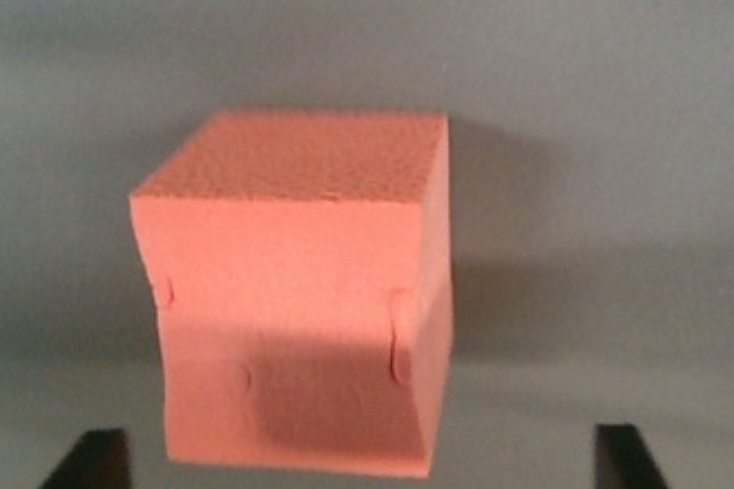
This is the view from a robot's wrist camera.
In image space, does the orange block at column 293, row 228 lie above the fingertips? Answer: yes
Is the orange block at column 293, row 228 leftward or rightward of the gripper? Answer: left
